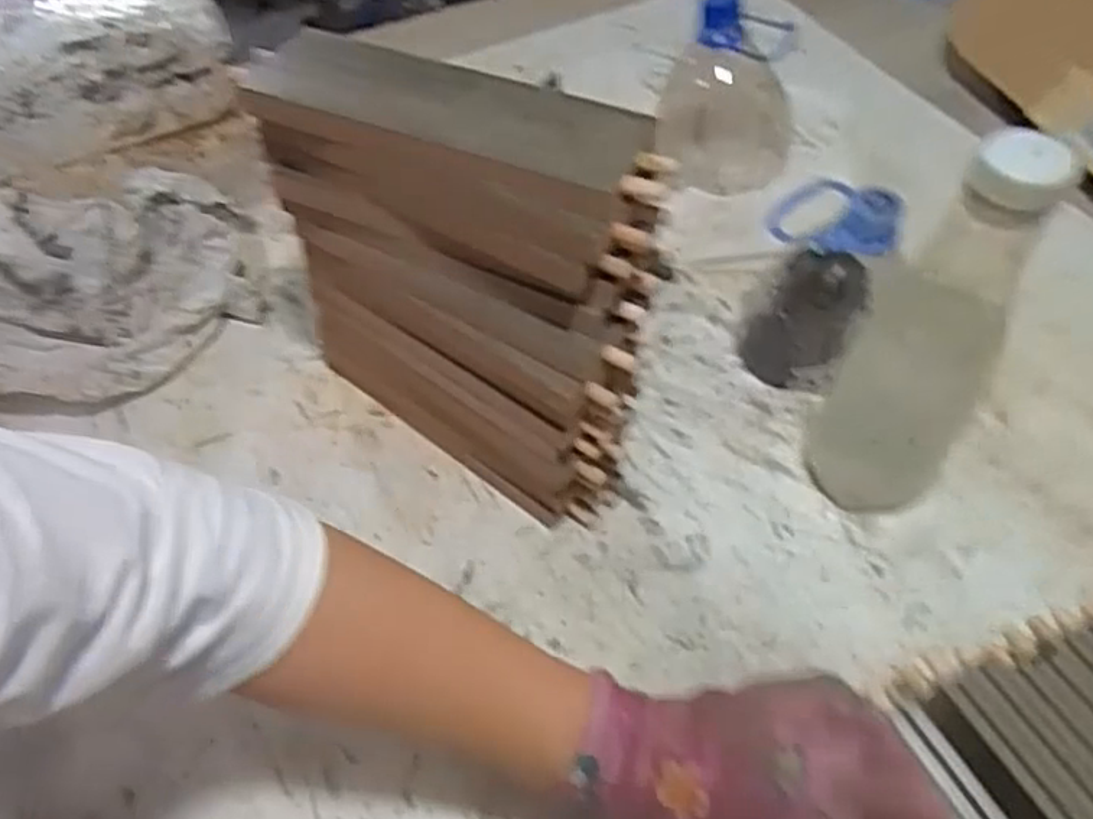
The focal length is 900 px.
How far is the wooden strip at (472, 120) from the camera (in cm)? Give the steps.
Edge pixels: (247, 67), (645, 148)
Real size ≈ 20.2 cm
Size in the image = √((645 − 247)² + (148 − 67)²) = 406 px
Distance from the camera = focal length × real size ÷ size in the image = 900 × 20.2 ÷ 406 = 44.8 cm
